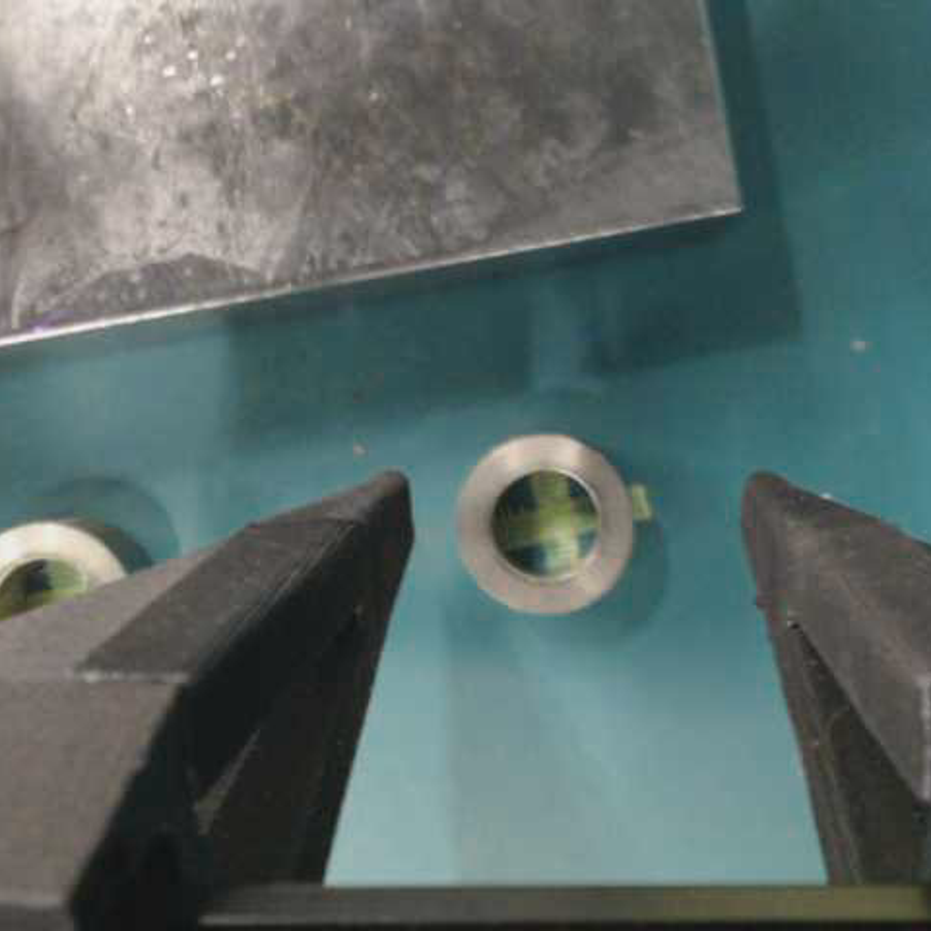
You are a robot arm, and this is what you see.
Before I pick it up, is the washer wider than 40 millimetres?

no

Depth to the washer, please.

184 millimetres

